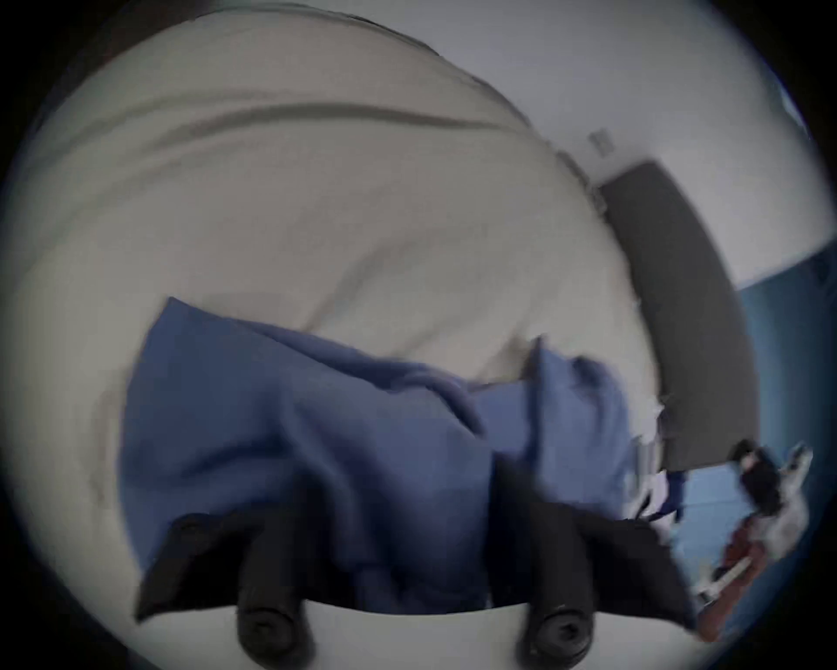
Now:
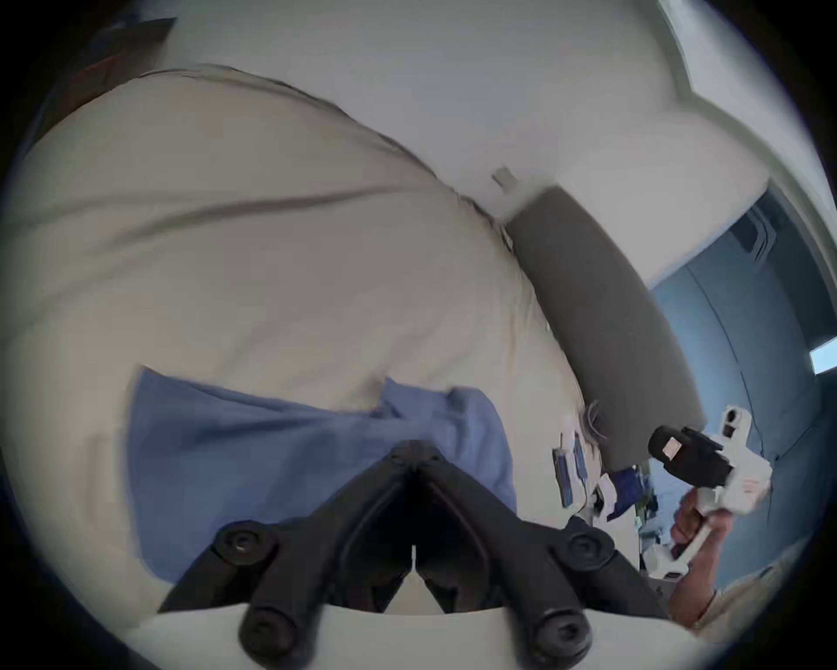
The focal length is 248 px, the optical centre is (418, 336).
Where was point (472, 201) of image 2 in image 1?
[568, 157]
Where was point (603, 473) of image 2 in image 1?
[661, 469]
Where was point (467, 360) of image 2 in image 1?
[597, 331]
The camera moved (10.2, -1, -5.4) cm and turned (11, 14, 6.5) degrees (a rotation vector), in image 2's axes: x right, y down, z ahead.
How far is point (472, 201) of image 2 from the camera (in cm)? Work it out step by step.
In image 1: (568, 157)
Lens distortion: too large to triangulate
Depth by eye ≈ 129.1 cm
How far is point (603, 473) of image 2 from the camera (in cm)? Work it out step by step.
In image 1: (661, 469)
Lens distortion: too large to triangulate
Depth by eye ≈ 70.8 cm
